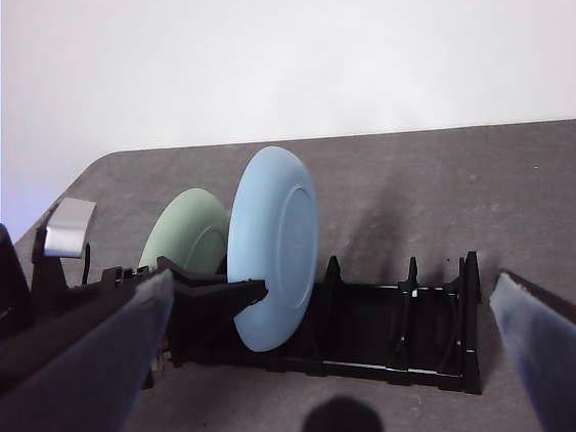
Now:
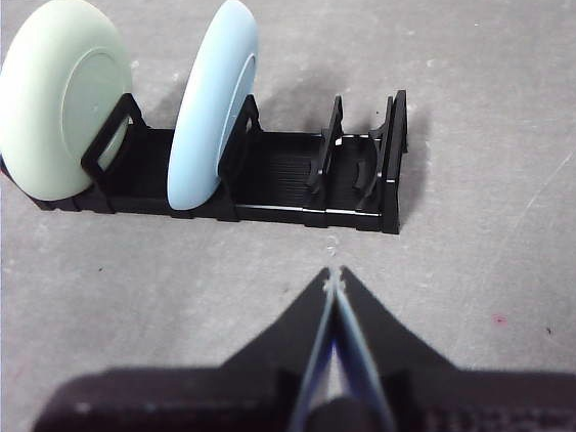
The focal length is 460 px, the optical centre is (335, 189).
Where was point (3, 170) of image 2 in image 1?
hidden
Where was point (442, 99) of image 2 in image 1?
[510, 246]
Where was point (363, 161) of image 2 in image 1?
[439, 316]
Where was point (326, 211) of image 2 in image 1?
[409, 370]
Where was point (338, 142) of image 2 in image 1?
[414, 295]
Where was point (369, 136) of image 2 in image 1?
[444, 290]
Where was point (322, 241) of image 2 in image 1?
[406, 400]
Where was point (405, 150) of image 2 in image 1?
[480, 302]
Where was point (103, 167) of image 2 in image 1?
hidden
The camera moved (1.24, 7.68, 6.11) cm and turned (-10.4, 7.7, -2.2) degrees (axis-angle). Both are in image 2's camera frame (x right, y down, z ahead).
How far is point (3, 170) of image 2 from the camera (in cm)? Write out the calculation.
In image 1: hidden, so can't triangulate
Depth ≈ 46.7 cm
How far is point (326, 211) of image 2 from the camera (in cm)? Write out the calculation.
In image 1: (409, 370)
Lens distortion: small
Corrected for the turn = (409, 370) rotated by (10.4, -7.7, 2.2) degrees = (339, 279)
Parallax in y = 279 − 211 = 68 px
Pixels from centre = 279 − 189 = 90 px
Depth = (focal length × move down − pixels from centre × move ahead) / parallax = (460 × 7.68 − 90 × 6.11) / 68 = (3532.8 − 549.9) / 68 = 2982.9 / 68 = 43.9 cm
